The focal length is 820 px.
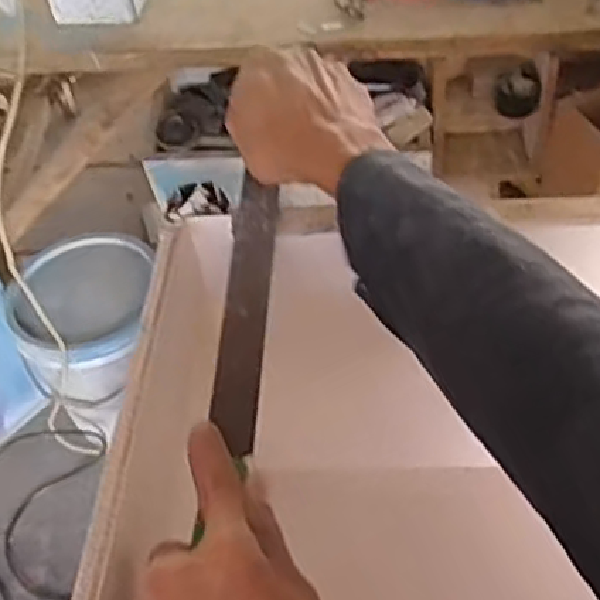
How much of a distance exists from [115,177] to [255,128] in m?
1.753

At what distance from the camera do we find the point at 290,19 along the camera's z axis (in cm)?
125.0

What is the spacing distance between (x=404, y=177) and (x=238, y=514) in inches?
7.31

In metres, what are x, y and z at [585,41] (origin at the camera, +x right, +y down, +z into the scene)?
(0.423, -0.382, 1.200)

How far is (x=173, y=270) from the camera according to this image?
1.529 ft

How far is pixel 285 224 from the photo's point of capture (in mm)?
490

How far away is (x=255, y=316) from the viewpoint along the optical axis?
1.446 feet

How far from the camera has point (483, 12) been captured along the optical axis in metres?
1.213

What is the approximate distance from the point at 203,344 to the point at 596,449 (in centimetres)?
23.1

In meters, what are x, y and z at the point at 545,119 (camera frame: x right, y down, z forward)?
(0.396, -0.290, 1.305)

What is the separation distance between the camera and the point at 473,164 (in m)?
1.400

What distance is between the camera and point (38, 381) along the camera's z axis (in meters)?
1.609

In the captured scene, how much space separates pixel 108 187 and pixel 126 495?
6.140 ft

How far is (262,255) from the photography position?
46.7 cm

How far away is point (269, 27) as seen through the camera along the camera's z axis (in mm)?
1249

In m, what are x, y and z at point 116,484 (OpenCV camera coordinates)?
(-0.084, 0.085, 0.383)

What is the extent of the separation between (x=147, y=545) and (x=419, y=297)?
6.69 inches

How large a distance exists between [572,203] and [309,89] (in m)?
0.168
